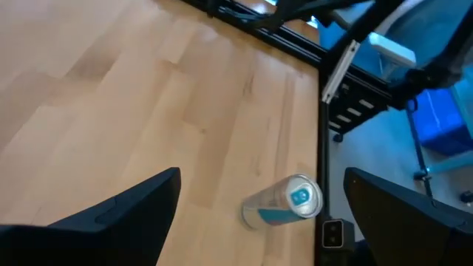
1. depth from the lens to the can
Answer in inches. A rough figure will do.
11in
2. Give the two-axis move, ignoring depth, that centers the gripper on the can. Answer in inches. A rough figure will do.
right by 2in / down by 4in
